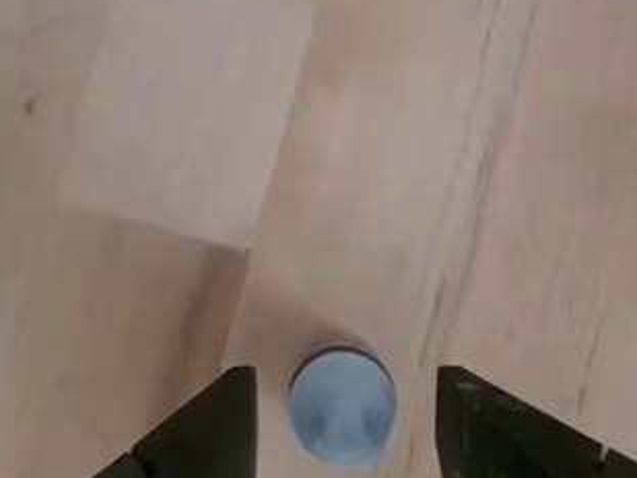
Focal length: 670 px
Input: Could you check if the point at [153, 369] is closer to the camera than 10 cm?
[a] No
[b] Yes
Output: [a]
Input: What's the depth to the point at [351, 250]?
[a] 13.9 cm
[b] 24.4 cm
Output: [a]
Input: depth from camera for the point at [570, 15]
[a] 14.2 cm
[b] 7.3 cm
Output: [a]
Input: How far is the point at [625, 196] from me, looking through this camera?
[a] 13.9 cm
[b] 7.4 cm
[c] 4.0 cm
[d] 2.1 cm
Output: [a]
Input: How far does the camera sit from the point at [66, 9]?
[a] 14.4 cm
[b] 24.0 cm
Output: [a]
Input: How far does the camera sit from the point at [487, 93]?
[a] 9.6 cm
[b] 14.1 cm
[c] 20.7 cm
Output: [b]
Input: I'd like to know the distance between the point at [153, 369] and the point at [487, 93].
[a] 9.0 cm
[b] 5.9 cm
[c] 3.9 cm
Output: [a]
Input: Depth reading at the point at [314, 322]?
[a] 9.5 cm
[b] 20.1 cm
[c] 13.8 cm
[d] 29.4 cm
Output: [c]
